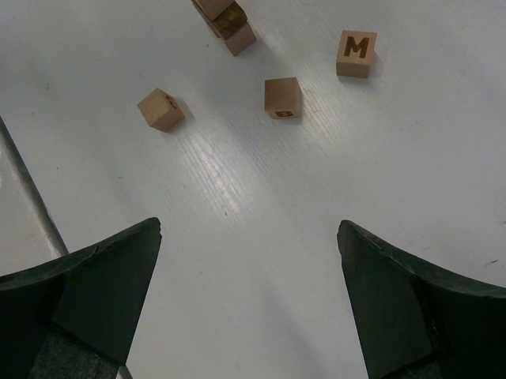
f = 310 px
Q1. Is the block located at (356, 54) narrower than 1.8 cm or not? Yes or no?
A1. No.

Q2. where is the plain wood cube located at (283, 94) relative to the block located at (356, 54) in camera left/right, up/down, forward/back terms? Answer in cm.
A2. 6.2 cm to the left; 3.0 cm down; 1.5 cm forward.

